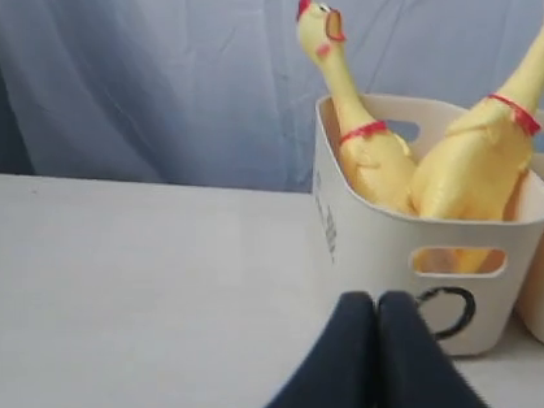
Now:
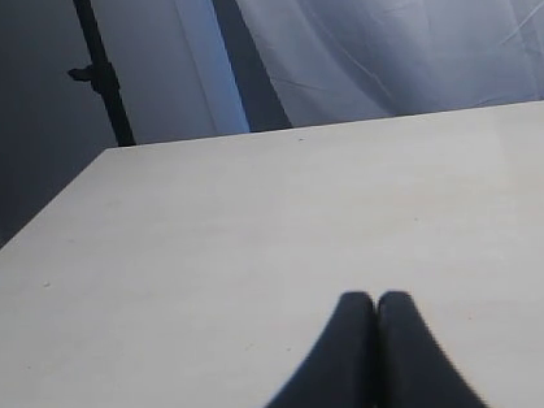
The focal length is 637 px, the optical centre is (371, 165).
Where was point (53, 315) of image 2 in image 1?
out of view
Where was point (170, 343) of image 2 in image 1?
out of view
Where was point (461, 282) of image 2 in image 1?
[173, 388]
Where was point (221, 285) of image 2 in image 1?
out of view
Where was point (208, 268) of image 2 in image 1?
out of view
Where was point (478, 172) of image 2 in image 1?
[213, 263]
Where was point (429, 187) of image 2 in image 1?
[162, 274]
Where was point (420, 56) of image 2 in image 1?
[181, 114]
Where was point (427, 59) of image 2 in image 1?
[188, 118]
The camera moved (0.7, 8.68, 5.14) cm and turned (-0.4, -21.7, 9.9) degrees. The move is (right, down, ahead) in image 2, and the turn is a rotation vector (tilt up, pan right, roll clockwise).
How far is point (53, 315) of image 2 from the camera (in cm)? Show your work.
Match in image 1: out of view, so can't triangulate
Estimated depth ≈ 48.0 cm
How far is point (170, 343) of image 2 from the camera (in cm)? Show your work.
Match in image 1: out of view, so can't triangulate
Estimated depth ≈ 42.9 cm
